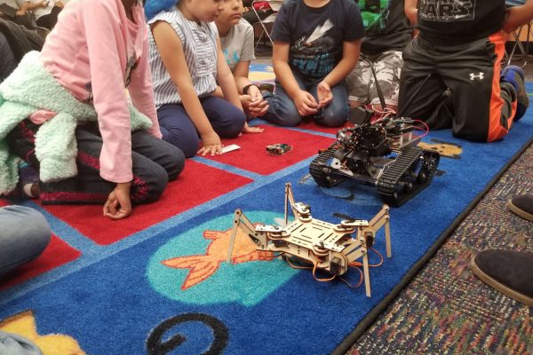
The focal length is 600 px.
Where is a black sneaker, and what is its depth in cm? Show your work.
Location: (519, 88)
Edge pixels: (511, 66), (523, 114)
Apparent span = √((523 − 511)² + (114 − 66)²) = 49 px
Real span ≈ 16.4 cm
Depth = focal length × real span ÷ apparent span = 600 × 16.4 ÷ 49 = 200.8 cm
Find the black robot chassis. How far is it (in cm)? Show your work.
Location: (378, 160)
Edge pixels: (313, 160), (438, 162)
Apparent span = √((438 − 313)² + (162 − 160)²) = 125 px
Real span ≈ 29.3 cm
Depth = focal length × real span ÷ apparent span = 600 × 29.3 ÷ 125 = 140.6 cm
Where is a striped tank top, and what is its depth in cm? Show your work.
Location: (193, 57)
Edge pixels: (176, 103), (192, 21)
Apparent span = √((192 − 176)² + (103 − 21)²) = 84 px
Real span ≈ 24.7 cm
Depth = focal length × real span ÷ apparent span = 600 × 24.7 ÷ 84 = 176.4 cm
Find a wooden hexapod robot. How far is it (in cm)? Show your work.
Location: (316, 238)
Edge pixels: (233, 229), (389, 247)
Apparent span = √((389 − 233)² + (247 − 229)²) = 157 px
Real span ≈ 29.6 cm
Depth = focal length × real span ÷ apparent span = 600 × 29.6 ÷ 157 = 113.1 cm
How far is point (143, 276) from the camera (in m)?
1.136
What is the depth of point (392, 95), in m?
2.170
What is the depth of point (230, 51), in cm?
205.6
